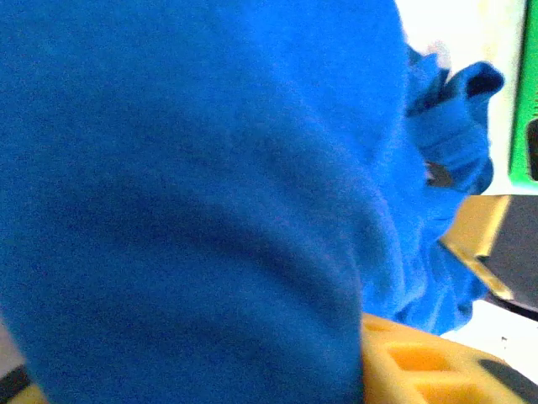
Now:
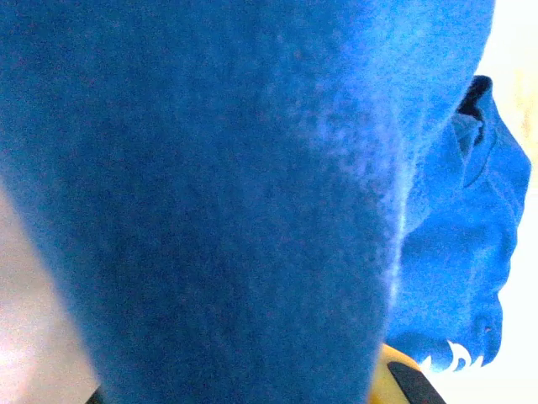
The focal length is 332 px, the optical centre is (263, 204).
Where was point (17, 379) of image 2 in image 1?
out of view
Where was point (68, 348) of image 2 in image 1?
out of view
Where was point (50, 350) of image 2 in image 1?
out of view
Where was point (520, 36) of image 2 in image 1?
out of view
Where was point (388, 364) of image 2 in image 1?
on the gripper
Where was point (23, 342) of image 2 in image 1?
out of view
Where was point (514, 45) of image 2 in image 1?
out of view
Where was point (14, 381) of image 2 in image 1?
out of view
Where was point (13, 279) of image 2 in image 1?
out of view
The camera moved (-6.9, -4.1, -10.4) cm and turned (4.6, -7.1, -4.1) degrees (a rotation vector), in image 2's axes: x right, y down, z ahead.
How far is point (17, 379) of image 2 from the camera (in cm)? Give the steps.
In image 1: out of view, so can't triangulate
Depth ≈ 9.8 cm
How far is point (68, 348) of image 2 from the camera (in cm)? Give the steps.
In image 1: out of view, so can't triangulate
Depth ≈ 10.5 cm
